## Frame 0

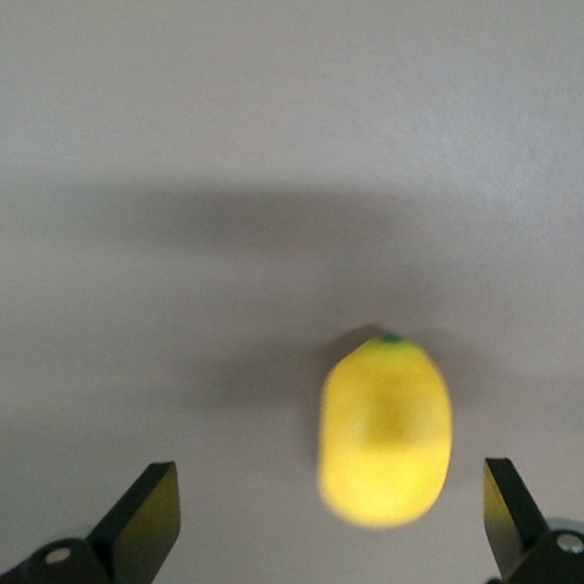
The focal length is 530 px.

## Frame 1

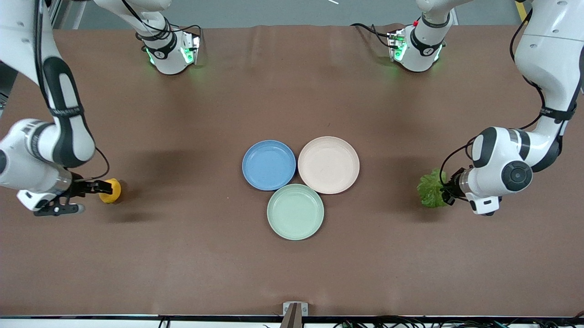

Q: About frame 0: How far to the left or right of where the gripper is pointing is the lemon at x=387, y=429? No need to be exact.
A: Right by 2 centimeters.
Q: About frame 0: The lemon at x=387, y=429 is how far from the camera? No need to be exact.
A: ~20 centimeters.
